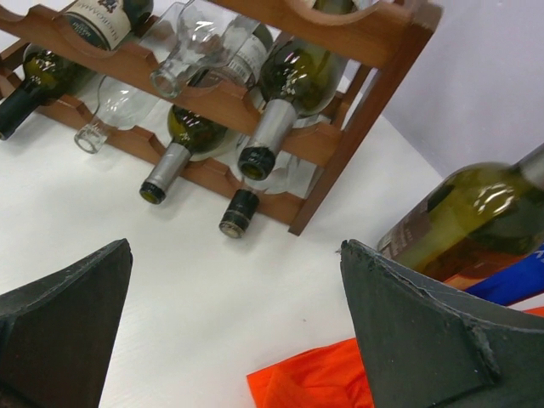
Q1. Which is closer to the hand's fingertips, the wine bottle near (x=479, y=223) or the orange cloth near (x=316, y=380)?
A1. The wine bottle

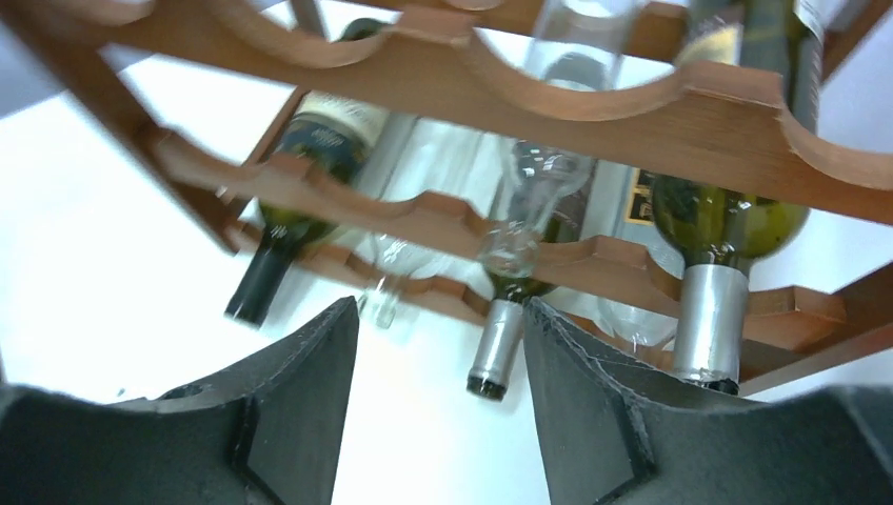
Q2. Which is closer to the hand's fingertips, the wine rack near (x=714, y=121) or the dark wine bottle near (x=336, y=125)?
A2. The wine rack

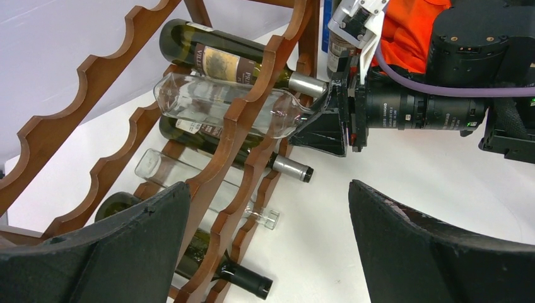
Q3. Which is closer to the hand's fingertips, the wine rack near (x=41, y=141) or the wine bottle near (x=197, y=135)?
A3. The wine rack

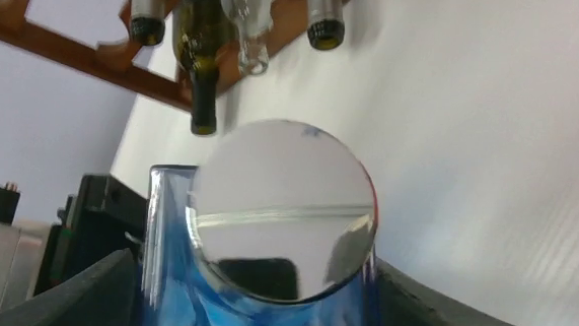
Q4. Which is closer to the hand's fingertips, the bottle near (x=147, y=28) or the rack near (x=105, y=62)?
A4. The bottle

